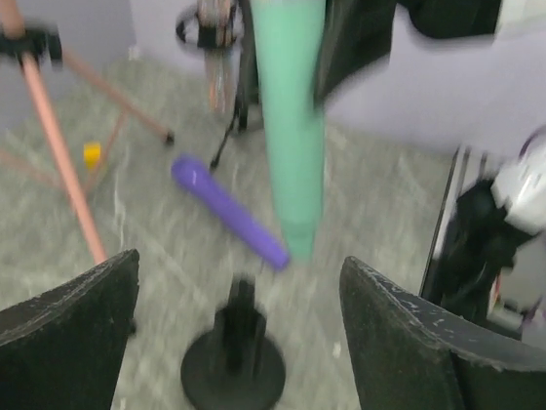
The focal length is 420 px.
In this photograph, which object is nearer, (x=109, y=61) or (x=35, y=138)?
(x=35, y=138)

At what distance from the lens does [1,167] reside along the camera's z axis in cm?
63.9

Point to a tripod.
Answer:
[30, 93]

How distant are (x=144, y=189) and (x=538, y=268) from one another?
58.8 cm

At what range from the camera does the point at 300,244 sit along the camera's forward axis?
27.4cm

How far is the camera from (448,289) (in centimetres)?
55.6

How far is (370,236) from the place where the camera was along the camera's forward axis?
62.2 cm

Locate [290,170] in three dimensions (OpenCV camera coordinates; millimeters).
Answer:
(9, -19, 234)

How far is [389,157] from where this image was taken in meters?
0.753

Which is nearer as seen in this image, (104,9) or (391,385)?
(391,385)

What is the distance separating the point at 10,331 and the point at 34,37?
1.345ft

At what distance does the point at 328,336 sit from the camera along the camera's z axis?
1.666 feet

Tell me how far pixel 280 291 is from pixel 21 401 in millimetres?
477

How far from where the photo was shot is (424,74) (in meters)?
0.716

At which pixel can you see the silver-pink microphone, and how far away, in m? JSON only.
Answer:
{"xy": [214, 20], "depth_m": 0.510}

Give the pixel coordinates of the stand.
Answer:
(234,367)

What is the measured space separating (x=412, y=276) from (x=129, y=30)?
757 mm

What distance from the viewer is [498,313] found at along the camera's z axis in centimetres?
55.1

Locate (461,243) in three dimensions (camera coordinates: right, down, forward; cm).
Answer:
(23.0, 4.7, 52.1)

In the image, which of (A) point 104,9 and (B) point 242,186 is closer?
(B) point 242,186
